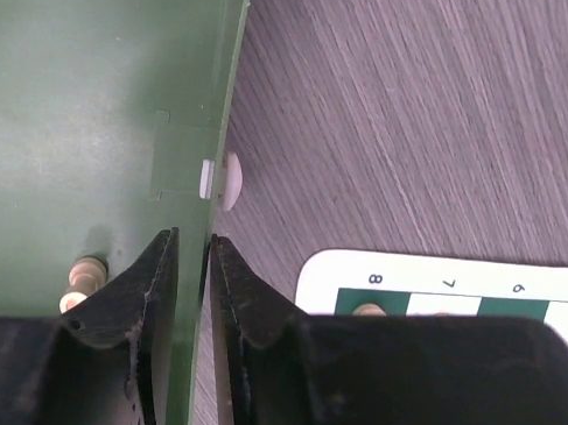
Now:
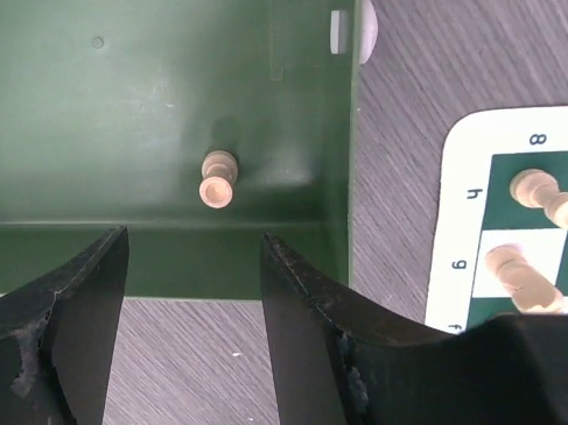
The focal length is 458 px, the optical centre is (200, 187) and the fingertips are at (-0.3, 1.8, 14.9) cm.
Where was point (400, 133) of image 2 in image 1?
[262, 259]
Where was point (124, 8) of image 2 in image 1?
[11, 109]
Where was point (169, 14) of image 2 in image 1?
[56, 122]
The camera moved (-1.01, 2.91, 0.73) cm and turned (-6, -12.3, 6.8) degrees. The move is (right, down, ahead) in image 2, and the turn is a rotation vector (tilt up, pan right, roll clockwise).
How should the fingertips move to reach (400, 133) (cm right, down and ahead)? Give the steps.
In image 1: (262, 259)
Lens distortion: small
With the camera's turn undone = (262, 259) rotated by (6, 12.3, -6.8) degrees = (371, 199)
Disparity in y = 199 − 133 = 66 px
Pixels from centre = 199 − 187 = 12 px
Depth = (focal length × move down − pixels from centre × move ahead) ÷ disparity = (458 × 2.91 − 12 × 0.73) ÷ 66 = (1332.78 − 8.76) ÷ 66 = 1324.02 ÷ 66 = 20.1 cm
Right of the camera = (x − centre x) × depth ÷ focal length = (400 − 200) × 20.1 ÷ 458 = 8.8 cm
Down from the camera = (y − centre y) × depth ÷ focal length = (133 − 187) × 20.1 ÷ 458 = -2.4 cm
Offset = (right, down, depth) − fingertips = (8.8, -2.4, 20.1) − (-0.3, 1.8, 14.9) = (9.1, -4.2, 5.2) cm
Would the fingertips close on that exact spot? no
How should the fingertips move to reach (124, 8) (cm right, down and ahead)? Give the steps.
In image 1: (11, 109)
Lens distortion: small
With the camera's turn undone = (11, 109) rotated by (6, 12.3, -6.8) degrees = (105, 82)
Disparity in y = 82 − 8 = 74 px
Pixels from centre = 82 − 187 = -105 px
Depth = (focal length × move down − pixels from centre × move ahead) ÷ disparity = (458 × 2.91 − (-105) × 0.73) ÷ 74 = (1332.78 − (-76.65)) ÷ 74 = 1409.43 ÷ 74 = 19.0 cm
Right of the camera = (x − centre x) × depth ÷ focal length = (124 − 200) × 19.0 ÷ 458 = -3.2 cm
Down from the camera = (y − centre y) × depth ÷ focal length = (8 − 187) × 19.0 ÷ 458 = -7.4 cm
Offset = (right, down, depth) − fingertips = (-3.2, -7.4, 19.0) − (-0.3, 1.8, 14.9) = (-2.9, -9.2, 4.1) cm
Would the fingertips close on that exact spot? no
